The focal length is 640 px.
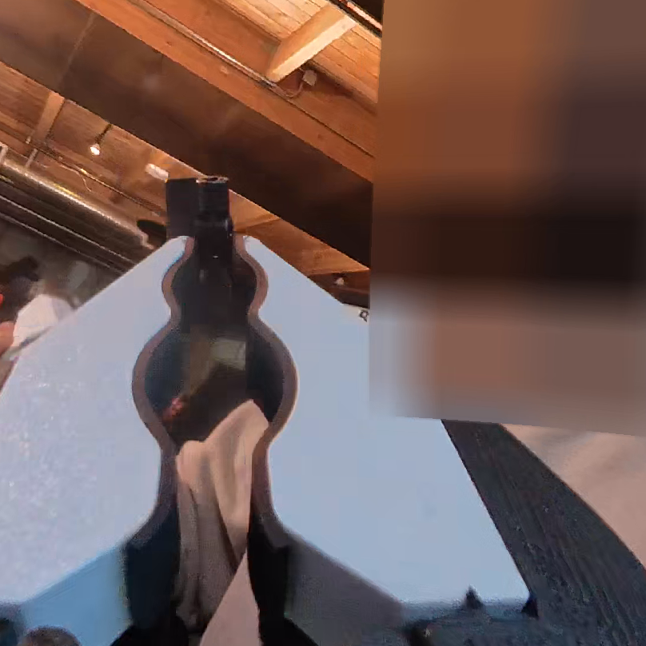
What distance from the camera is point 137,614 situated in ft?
0.23

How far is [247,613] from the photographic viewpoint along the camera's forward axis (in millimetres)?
405

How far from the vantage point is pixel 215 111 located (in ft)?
14.72

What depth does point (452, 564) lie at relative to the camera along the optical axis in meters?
0.07

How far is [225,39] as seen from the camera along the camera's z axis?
4.33 meters
